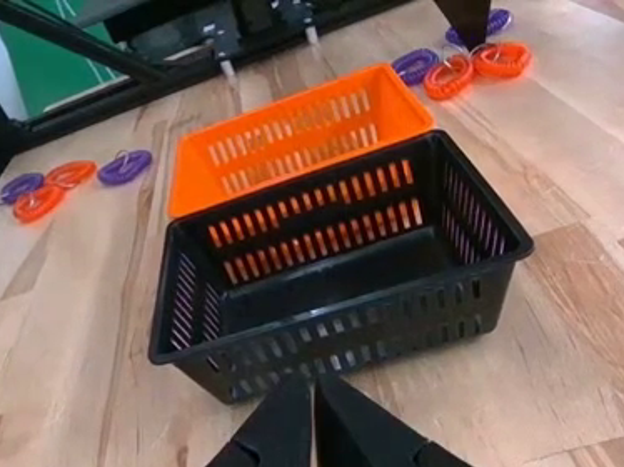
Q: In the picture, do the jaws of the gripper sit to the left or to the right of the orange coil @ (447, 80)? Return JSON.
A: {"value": "left"}
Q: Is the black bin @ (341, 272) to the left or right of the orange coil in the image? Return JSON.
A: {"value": "left"}
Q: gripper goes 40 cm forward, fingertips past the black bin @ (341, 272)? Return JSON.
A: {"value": true}
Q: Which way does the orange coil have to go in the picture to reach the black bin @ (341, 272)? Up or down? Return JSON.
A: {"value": "down"}
